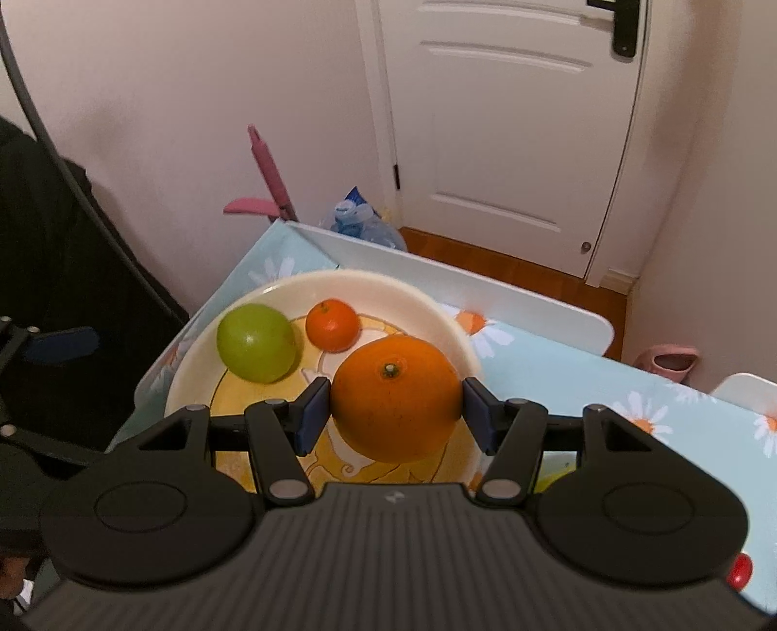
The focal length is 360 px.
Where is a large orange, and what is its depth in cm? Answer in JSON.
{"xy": [395, 399], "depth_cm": 11.8}
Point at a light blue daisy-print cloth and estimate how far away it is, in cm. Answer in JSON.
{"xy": [659, 410], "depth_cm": 19.0}
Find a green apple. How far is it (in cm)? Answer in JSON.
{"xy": [255, 336], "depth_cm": 20.8}
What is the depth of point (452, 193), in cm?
125.2
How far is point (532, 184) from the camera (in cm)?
106.1
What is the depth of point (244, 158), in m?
0.74
